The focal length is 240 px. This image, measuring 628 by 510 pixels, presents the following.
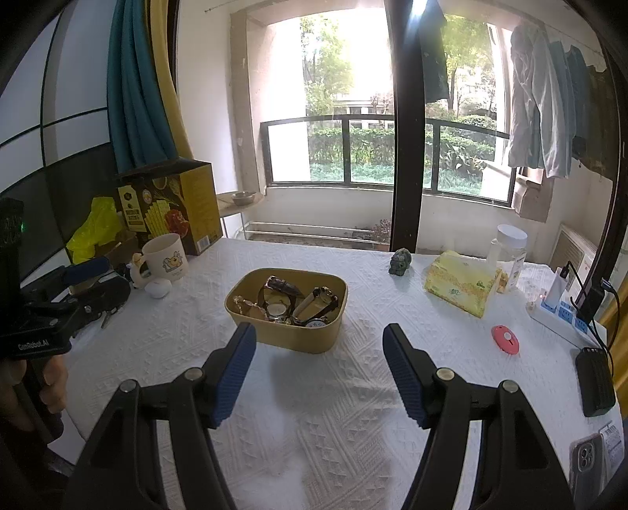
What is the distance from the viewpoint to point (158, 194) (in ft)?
1.609

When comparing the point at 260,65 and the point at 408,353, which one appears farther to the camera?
the point at 260,65

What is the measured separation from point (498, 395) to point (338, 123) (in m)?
2.114

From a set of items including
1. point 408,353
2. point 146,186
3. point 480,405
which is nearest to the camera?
point 480,405

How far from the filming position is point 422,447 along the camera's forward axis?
17.4 cm

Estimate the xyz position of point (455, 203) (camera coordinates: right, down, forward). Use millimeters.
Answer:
(1133, -489, 1701)

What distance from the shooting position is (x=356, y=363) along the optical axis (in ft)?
0.936

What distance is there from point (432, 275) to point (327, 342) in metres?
0.215

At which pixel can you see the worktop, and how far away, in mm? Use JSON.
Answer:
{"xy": [314, 411], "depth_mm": 231}

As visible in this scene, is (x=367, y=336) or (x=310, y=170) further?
(x=310, y=170)

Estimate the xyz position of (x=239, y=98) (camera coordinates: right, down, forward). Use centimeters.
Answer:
(-68.4, -145.0, 167.4)

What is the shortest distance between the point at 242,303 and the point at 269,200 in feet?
6.612

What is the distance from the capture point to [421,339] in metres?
0.304

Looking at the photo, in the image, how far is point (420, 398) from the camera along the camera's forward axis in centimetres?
7.0

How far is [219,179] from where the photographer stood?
1.807 meters

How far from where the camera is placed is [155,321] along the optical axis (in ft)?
1.174

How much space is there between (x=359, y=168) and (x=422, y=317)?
6.068 feet

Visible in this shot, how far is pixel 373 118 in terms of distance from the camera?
166.8 centimetres

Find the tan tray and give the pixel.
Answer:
(243, 314)
